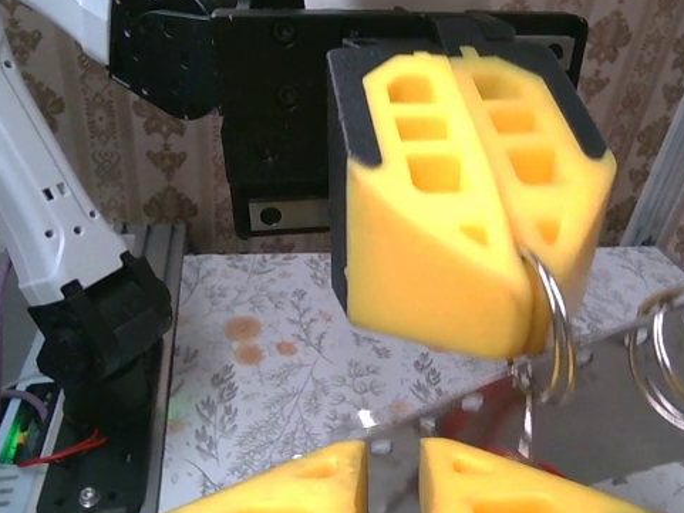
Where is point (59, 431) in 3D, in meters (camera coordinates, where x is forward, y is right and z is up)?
(0.468, -0.229, -0.142)

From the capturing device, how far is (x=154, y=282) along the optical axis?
0.441 m

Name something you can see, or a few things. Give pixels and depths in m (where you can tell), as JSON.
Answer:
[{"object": "flowered counter", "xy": [270, 326], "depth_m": 0.610}, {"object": "grey perforated metal plate", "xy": [669, 446]}]

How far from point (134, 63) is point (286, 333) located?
1.299 ft

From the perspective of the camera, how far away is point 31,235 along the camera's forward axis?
1.233 ft

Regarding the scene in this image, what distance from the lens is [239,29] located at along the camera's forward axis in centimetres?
13.0

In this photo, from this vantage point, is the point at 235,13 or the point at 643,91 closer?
the point at 235,13

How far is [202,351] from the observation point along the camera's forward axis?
1.866 ft

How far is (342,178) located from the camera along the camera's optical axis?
10.2cm

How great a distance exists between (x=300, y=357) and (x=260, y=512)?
508 millimetres

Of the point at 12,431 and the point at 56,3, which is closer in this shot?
the point at 56,3

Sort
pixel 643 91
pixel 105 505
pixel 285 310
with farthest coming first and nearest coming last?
pixel 643 91, pixel 285 310, pixel 105 505

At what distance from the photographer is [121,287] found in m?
0.421

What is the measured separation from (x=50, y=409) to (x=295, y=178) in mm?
444

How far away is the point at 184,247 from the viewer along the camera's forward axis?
0.717 meters

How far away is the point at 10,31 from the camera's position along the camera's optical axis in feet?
1.995

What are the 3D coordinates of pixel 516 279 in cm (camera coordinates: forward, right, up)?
(8.1, 2.6, -0.3)
